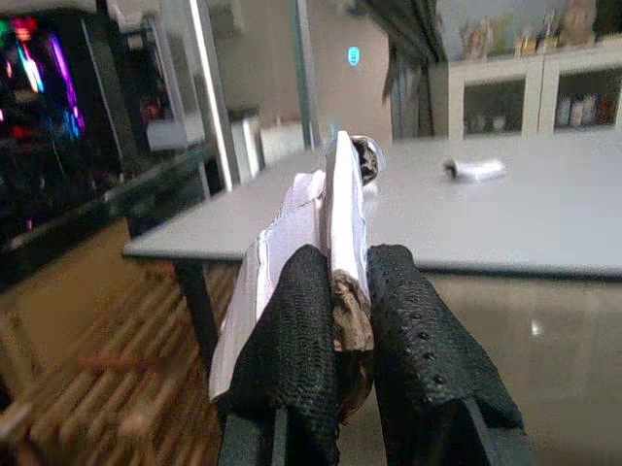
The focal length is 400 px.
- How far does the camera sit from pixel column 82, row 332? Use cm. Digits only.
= 85
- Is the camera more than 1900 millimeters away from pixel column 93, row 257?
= no
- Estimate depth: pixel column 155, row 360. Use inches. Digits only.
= 26
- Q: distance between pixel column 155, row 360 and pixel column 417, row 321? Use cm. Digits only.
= 69
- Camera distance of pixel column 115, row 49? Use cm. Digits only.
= 108
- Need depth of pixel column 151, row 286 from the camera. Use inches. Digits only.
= 37
